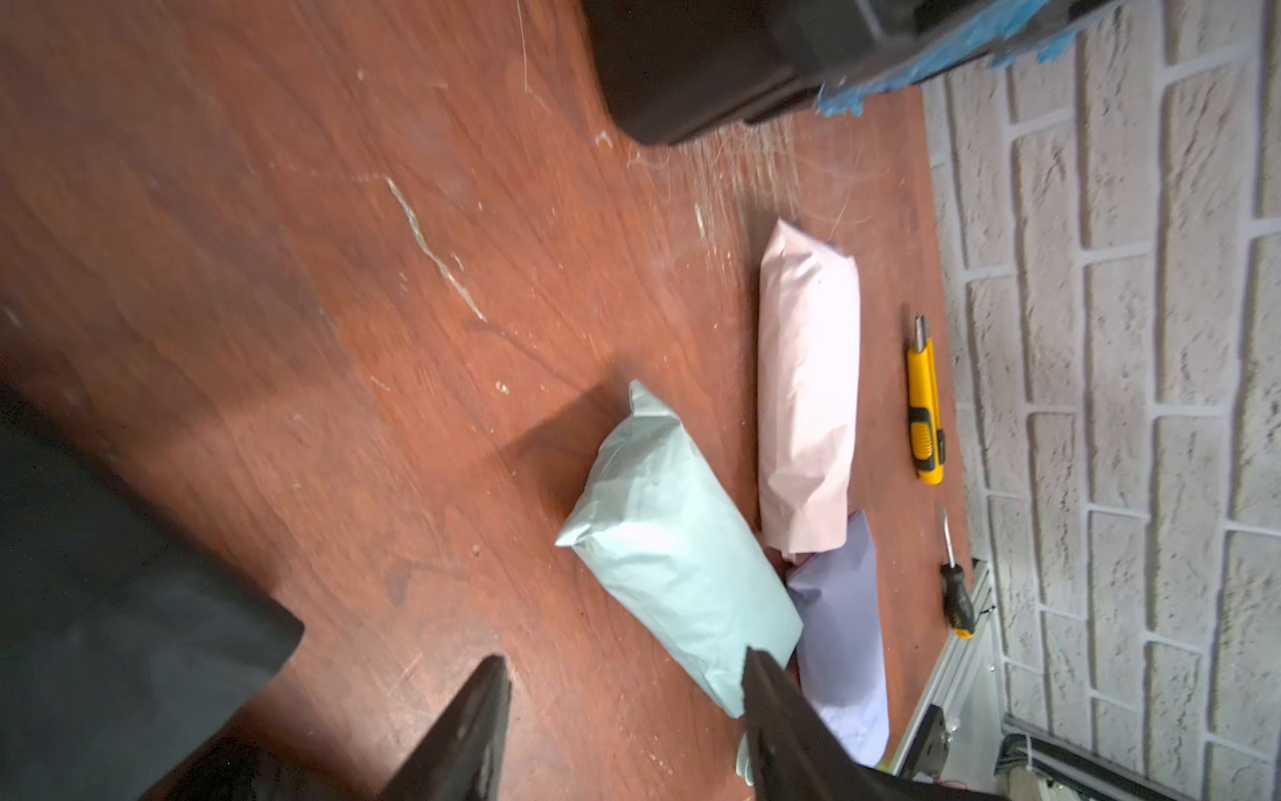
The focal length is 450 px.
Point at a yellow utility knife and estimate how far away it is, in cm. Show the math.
Pixel: (923, 379)
Edge pixels: (914, 328), (932, 484)
Apparent size = sqrt((932 - 914)**2 + (484 - 328)**2) = 157 px
Physical size ~ 14.3 cm
Depth = focal length * physical size / apparent size = 450 * 14.3 / 157 = 41.0 cm
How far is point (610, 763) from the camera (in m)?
0.22
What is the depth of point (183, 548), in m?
0.11
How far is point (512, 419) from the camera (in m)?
0.18
